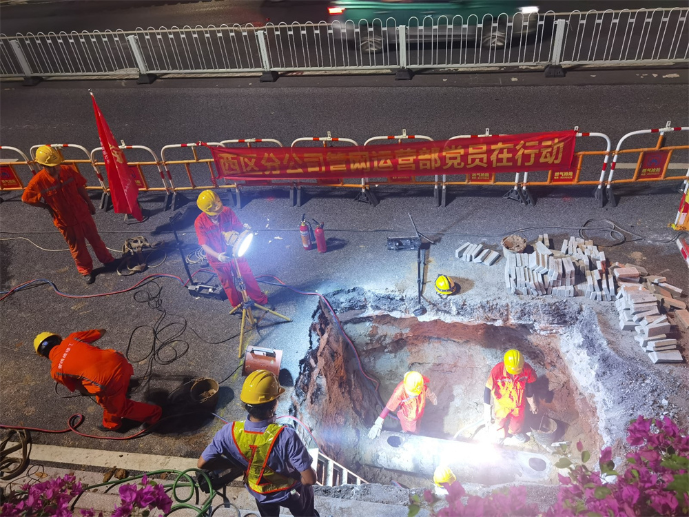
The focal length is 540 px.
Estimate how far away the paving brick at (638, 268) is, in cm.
597.2
